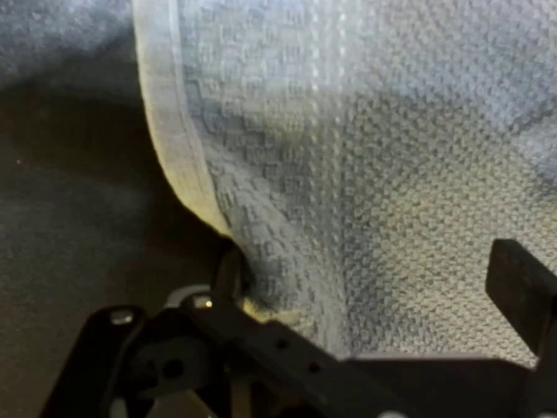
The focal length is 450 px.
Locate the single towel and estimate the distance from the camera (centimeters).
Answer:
[444,146], 17.2 centimeters

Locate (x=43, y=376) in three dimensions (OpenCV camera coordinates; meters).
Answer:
(-0.081, 0.058, 0.157)

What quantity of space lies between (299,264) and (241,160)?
4.4cm

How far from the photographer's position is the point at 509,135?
0.178m

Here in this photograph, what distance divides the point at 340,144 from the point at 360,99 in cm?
1.7

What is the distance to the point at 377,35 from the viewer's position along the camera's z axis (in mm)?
153

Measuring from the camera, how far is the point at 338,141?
15.8cm

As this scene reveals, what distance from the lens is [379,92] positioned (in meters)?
0.158

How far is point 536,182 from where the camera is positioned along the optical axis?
0.610ft

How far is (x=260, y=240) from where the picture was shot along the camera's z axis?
0.512 feet

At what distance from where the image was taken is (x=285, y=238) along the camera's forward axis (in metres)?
0.160

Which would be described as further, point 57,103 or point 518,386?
point 57,103

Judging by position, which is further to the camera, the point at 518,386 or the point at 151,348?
the point at 151,348

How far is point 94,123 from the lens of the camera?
0.142 m

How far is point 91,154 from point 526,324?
14.3cm

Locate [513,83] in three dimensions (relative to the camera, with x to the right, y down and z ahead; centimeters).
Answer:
(9.0, -4.8, 17.2)

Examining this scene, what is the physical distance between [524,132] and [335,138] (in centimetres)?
8.1
